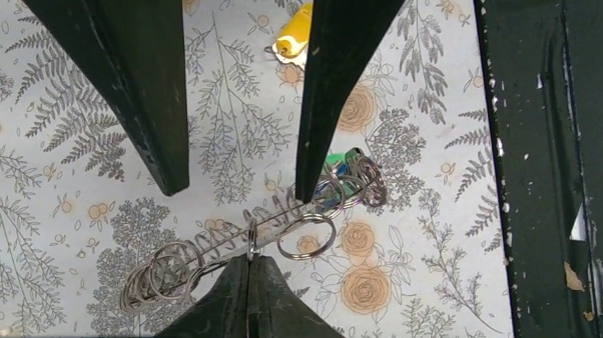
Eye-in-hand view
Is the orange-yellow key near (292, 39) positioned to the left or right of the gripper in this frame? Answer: right
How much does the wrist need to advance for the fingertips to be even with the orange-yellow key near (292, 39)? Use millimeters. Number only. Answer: 241
